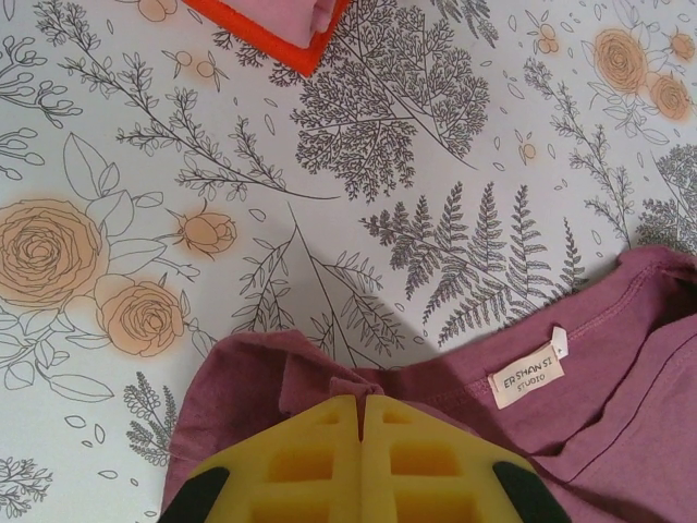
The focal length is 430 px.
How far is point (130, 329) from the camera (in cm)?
15.3
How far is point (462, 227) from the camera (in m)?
0.199
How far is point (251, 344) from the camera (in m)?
0.159
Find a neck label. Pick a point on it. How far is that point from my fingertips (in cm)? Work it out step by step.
Where the fingertips would meet: pixel (360, 417), depth ~ 9.4 cm
Neck label: pixel (528, 376), depth ~ 19.6 cm
Forward = object depth - fingertip depth = 19.6 - 9.4 = 10.2 cm
Right of the fingertips ~ 8.0 cm
Down from the fingertips ~ 1.9 cm
Straight-line distance = sqrt(forward**2 + right**2 + down**2) = sqrt(10.2**2 + 8.0**2 + 1.9**2) = 13.1 cm
